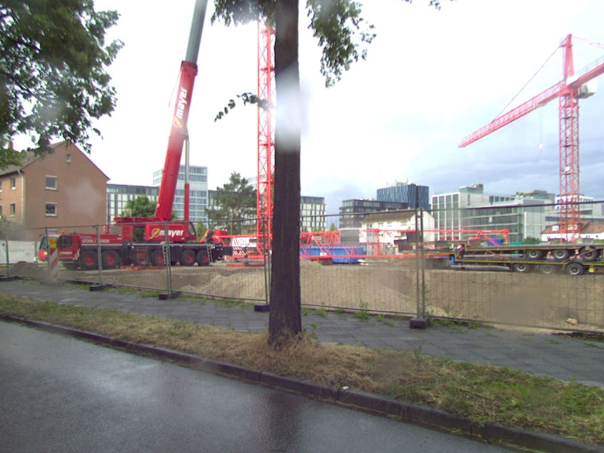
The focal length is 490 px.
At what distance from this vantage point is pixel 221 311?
34.3 ft

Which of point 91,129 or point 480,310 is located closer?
point 91,129

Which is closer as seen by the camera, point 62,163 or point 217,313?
point 217,313

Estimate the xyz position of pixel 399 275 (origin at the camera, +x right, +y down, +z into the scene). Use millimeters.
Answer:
(6675, 3285, 34473)

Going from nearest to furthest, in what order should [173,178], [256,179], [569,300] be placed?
[569,300] → [173,178] → [256,179]

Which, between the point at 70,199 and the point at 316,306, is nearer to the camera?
the point at 316,306

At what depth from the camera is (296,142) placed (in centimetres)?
612

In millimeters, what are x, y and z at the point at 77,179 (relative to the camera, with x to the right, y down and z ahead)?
(-24731, -4983, 51739)

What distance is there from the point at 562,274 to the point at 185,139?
2954 centimetres

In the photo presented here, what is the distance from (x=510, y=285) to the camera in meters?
30.4

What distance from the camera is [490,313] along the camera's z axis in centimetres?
2925

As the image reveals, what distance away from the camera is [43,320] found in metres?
9.03

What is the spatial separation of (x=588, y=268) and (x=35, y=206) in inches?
1871

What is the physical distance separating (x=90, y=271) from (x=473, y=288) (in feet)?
83.5

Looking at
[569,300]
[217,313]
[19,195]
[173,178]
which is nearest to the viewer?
[217,313]

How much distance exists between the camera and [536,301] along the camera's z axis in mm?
28933

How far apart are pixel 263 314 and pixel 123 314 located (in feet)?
9.45

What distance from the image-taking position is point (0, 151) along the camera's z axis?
25566mm

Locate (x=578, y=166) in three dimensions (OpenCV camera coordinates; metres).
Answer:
(44.73, -9.45, 84.46)

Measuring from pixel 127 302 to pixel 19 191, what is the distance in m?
43.5

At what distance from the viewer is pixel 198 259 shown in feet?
134

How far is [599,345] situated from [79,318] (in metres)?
21.0

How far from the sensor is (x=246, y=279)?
3166cm
